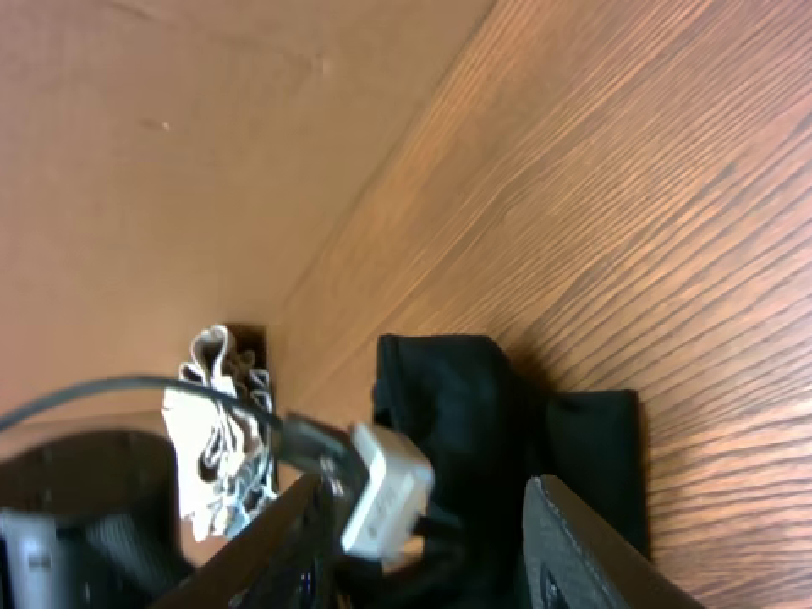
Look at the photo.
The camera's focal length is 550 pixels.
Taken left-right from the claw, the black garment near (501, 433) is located 0.044 metres right.
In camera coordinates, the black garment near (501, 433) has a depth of 0.332 metres.
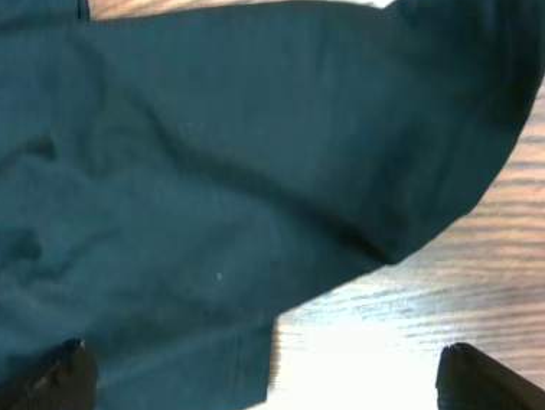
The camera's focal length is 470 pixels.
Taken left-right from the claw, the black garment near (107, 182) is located 0.088 metres left.
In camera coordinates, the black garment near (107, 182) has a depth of 0.256 metres.
